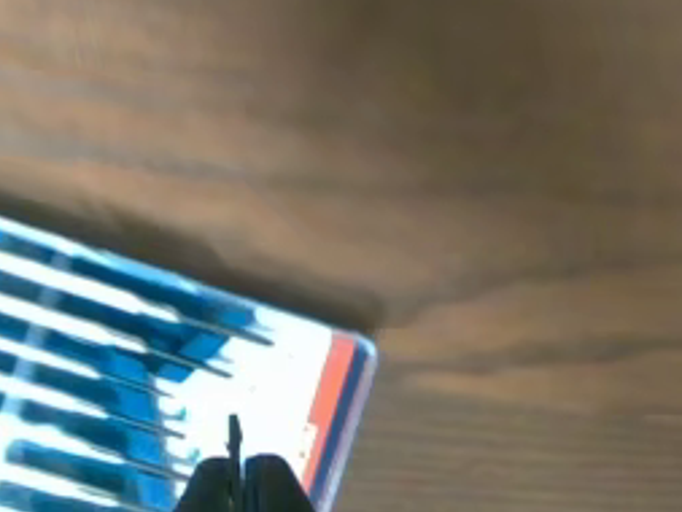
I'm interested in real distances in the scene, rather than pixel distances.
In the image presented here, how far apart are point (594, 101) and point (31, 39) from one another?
16.1cm

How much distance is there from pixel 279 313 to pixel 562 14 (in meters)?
0.120

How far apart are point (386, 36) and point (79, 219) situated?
0.325 feet

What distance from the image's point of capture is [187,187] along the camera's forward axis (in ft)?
0.763

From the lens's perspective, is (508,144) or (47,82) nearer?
(47,82)

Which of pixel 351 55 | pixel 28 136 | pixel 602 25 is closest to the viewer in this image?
pixel 28 136

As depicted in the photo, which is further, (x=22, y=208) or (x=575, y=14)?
(x=575, y=14)

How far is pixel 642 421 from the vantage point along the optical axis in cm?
27.4

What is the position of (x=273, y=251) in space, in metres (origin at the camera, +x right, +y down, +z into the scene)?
(-0.019, -0.001, 0.240)

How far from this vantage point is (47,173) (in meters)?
0.222

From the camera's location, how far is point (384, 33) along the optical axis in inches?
9.66

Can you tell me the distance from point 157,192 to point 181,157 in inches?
0.45

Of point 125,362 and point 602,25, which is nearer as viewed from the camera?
point 125,362

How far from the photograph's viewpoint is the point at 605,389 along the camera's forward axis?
270mm

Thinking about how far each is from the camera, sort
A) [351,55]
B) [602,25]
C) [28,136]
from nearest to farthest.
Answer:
[28,136] < [351,55] < [602,25]

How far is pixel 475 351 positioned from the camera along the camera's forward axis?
0.258 metres

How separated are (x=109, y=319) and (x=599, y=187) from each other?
0.481 feet

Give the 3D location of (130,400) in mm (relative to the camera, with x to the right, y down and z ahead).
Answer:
(-57, 38, 232)

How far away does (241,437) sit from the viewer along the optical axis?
23.8 cm

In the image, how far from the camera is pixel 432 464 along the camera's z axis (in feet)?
0.842

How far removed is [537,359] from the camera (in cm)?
26.4

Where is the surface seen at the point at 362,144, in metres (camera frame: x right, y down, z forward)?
(0.005, -0.031, 0.245)

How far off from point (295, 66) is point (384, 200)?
0.148 ft
